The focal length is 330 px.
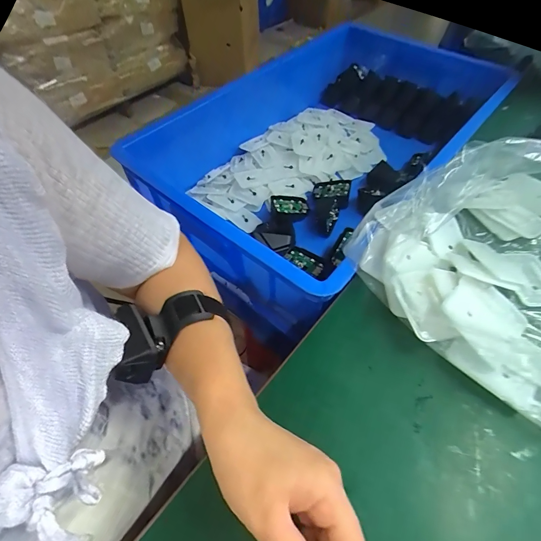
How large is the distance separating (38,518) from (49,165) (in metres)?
0.192

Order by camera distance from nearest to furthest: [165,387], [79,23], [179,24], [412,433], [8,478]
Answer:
1. [8,478]
2. [412,433]
3. [165,387]
4. [79,23]
5. [179,24]

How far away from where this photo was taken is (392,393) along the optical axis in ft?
0.932

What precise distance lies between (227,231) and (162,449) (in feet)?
0.781

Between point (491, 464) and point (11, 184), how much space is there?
36.3 centimetres

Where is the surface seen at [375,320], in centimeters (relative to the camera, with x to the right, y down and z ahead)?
(10.1, 4.8, 31.9)

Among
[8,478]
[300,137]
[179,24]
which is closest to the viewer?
[8,478]

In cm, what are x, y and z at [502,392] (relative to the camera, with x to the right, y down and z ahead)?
(18.9, 9.9, 27.1)

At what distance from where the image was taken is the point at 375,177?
24.20 inches

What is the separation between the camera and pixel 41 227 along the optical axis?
0.193 m

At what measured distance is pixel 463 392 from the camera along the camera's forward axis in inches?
10.91

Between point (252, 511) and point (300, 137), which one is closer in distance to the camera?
point (252, 511)

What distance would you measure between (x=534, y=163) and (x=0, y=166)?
41.4 cm

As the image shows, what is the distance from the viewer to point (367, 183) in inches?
25.16

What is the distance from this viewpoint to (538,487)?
0.238 meters

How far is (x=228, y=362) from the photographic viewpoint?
24.6 centimetres

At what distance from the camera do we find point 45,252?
20.0 cm

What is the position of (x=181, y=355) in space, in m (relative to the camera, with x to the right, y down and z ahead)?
(-0.069, 0.066, 0.259)

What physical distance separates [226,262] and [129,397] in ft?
0.619

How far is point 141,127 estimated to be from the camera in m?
1.729

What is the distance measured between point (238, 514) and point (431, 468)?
0.154m

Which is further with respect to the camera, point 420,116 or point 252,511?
point 420,116
